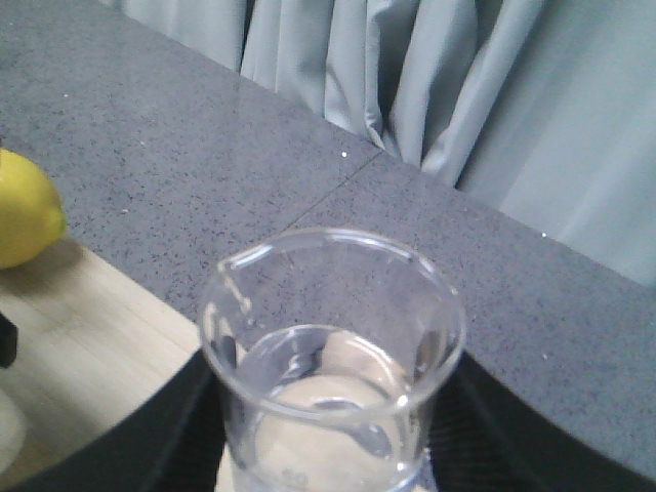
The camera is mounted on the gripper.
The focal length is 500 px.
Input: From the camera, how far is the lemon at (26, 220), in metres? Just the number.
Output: 0.254
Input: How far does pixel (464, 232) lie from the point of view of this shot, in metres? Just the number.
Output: 0.466
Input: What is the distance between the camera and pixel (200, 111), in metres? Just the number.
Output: 0.509
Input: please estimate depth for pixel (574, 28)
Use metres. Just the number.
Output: 0.438
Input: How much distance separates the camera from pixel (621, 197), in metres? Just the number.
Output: 0.453
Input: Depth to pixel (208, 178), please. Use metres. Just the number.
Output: 0.425
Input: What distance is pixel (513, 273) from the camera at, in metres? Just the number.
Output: 0.436
